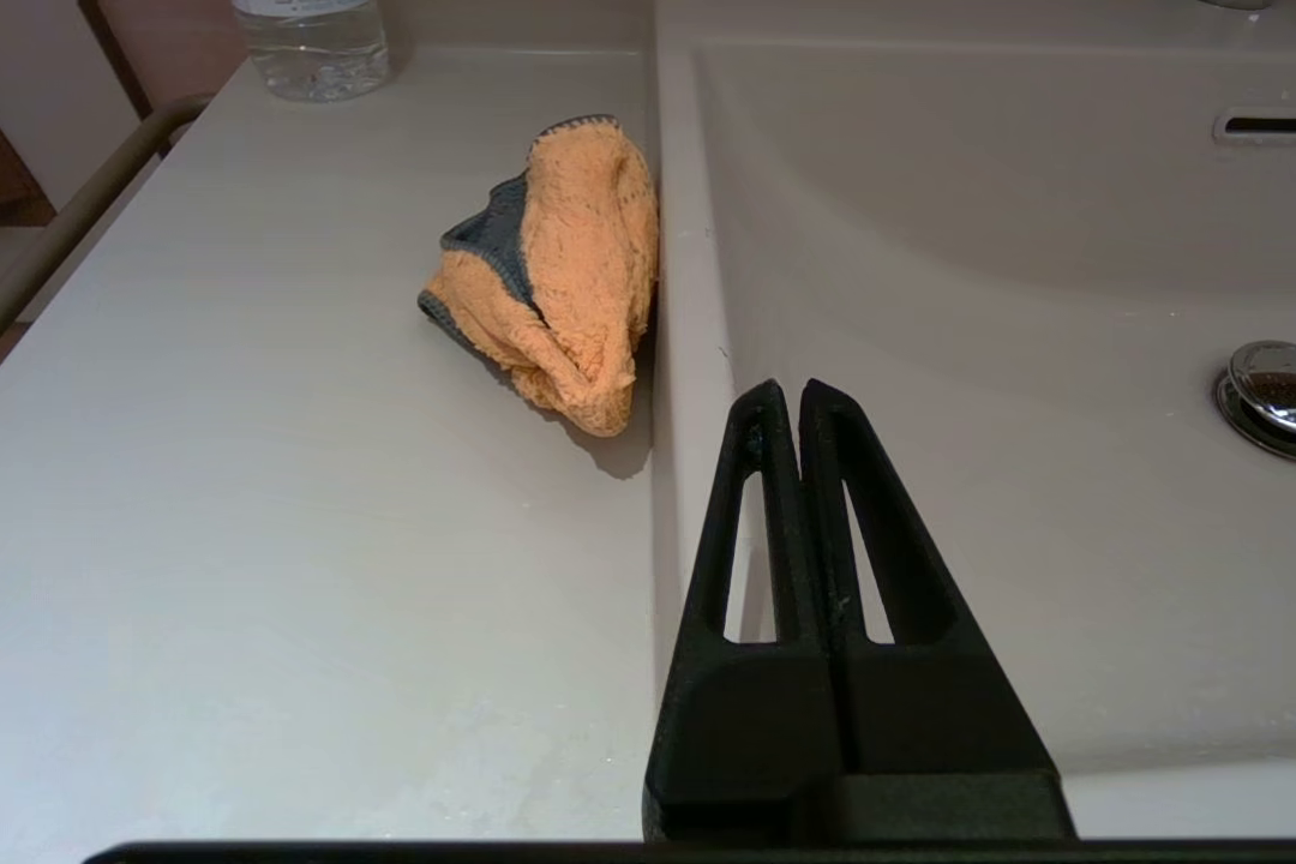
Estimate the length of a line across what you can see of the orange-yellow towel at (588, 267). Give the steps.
Actual span: about 7.3 cm
Edges: (501, 370), (655, 190)
Span in the image = sqrt((655 - 501)^2 + (370 - 190)^2) = 237 px
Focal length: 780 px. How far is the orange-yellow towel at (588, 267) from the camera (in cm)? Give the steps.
Distance = focal length * actual span / span in the image = 780 * 7.3 / 237 = 24.0 cm
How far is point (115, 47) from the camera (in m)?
0.460
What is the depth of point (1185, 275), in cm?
39.5
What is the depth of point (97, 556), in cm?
22.1
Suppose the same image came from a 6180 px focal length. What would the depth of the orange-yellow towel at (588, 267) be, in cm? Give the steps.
Distance = focal length * actual span / span in the image = 6180 * 7.3 / 237 = 190.4 cm
